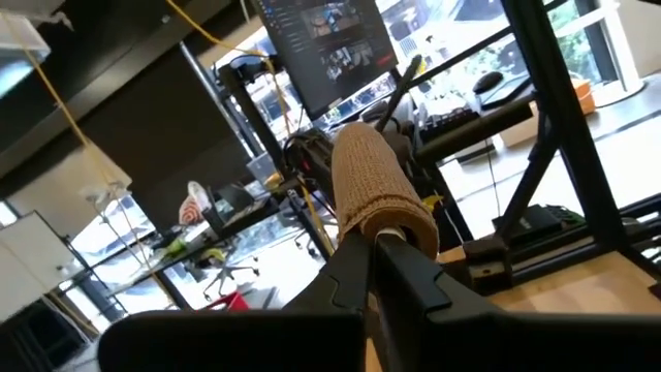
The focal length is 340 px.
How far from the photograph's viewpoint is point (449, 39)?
10.142ft

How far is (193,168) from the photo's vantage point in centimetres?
353.8

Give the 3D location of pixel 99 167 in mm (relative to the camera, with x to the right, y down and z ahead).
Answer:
(-2561, -236, 3620)

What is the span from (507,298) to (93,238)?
4.537m

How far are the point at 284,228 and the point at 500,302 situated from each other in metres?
3.042

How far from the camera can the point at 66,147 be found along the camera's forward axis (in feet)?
11.774

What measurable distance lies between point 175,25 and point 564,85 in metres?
3.545

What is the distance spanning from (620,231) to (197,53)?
3.578 m

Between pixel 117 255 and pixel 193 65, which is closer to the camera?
pixel 193 65

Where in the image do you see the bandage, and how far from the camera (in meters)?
(377, 186), 0.113 meters

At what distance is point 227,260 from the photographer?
3.543 meters

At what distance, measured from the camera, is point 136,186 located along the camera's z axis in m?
3.637

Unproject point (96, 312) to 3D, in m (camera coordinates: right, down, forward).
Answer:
(-2.962, 1.538, 4.125)

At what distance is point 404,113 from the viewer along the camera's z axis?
3.362 feet

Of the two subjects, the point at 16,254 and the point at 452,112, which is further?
the point at 16,254

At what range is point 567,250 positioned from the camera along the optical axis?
0.580 m

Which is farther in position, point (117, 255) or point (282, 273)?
point (117, 255)

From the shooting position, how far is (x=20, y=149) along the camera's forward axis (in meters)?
3.539
